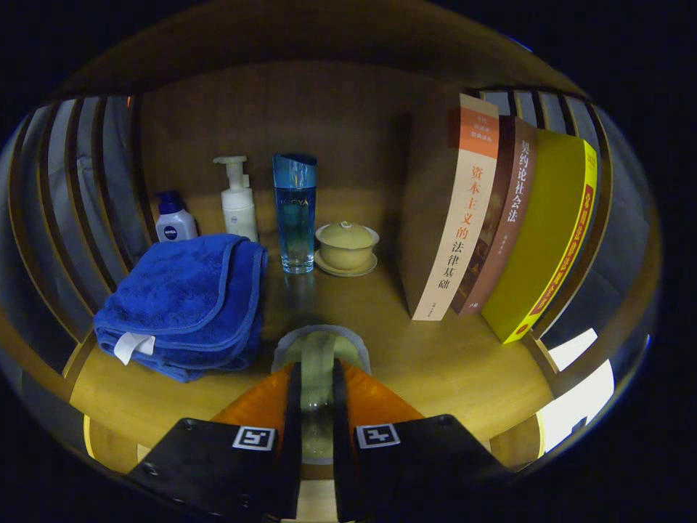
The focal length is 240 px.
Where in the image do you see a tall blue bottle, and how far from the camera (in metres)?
(294, 211), 0.292 metres

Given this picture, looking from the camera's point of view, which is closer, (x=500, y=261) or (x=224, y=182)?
(x=500, y=261)

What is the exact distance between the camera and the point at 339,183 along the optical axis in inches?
13.62

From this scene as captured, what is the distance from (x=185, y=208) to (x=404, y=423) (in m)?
0.42

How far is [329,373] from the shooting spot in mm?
121

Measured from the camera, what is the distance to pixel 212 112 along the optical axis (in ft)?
0.79

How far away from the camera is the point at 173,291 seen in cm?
17.4

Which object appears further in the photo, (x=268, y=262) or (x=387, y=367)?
(x=268, y=262)

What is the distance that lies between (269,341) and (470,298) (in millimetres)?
248

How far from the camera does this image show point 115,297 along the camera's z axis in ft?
0.52

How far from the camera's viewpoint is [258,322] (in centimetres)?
22.0

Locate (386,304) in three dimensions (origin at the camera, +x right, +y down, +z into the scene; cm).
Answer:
(5.0, 6.3, 30.2)

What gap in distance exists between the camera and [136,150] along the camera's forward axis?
22.4 centimetres

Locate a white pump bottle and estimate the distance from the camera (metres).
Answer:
(238,200), 0.298 metres

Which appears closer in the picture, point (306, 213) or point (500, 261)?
point (500, 261)

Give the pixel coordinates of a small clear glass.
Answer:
(318,346)

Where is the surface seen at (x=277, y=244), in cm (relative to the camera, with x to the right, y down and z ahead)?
(-11.7, -3.3, 38.2)

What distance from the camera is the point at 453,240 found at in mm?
218

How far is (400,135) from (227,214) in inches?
11.56

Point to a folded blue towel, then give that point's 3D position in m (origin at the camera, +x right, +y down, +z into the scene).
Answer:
(187, 305), at (-0.140, 0.044, 0.172)

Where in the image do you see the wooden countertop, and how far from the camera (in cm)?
(444, 364), 21.7 cm

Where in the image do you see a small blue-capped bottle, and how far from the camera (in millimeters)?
(174,223), 285 millimeters

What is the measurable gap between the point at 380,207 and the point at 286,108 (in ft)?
0.76
